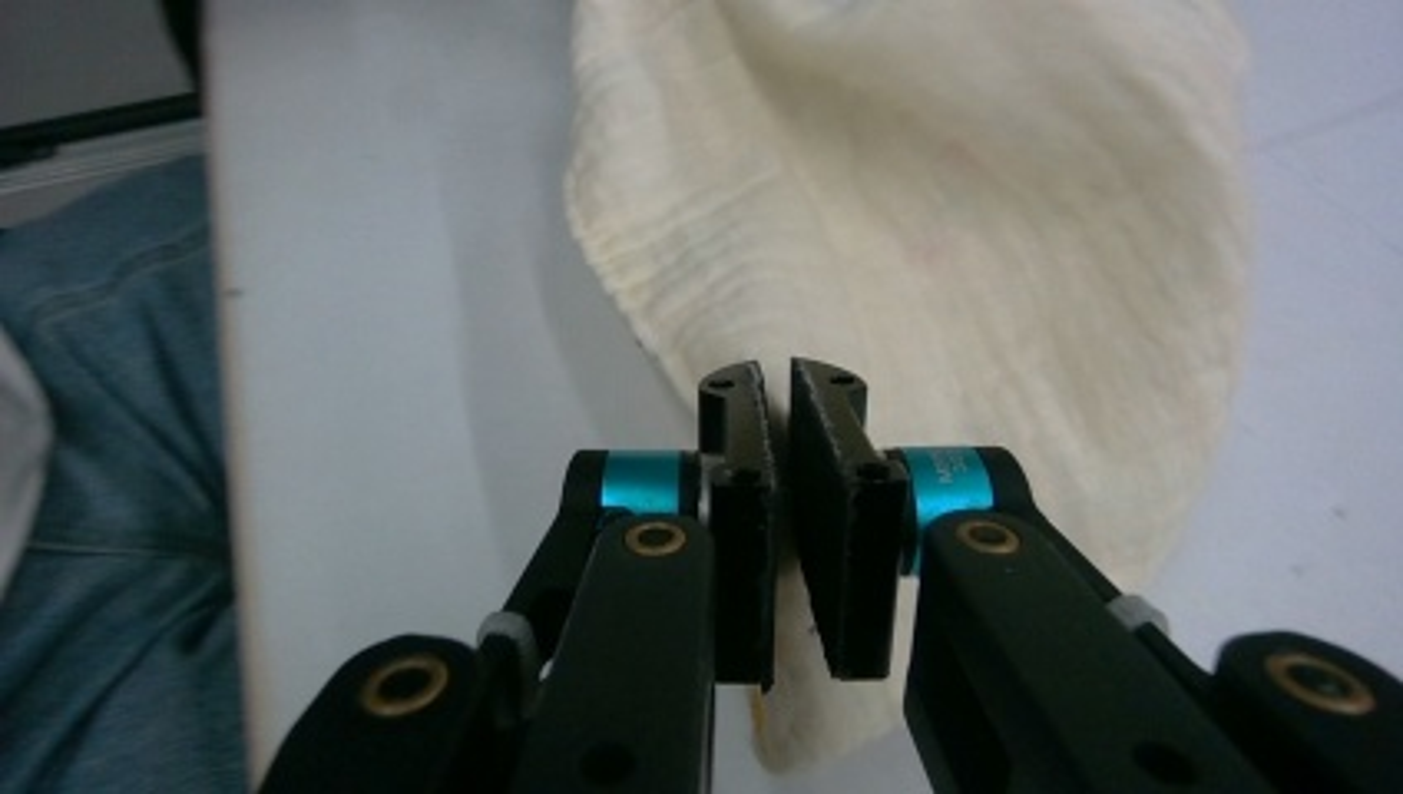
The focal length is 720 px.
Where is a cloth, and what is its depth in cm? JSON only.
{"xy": [905, 190], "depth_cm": 19.5}
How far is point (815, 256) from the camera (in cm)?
18.1
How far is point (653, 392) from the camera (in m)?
0.175
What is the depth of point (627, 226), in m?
0.182
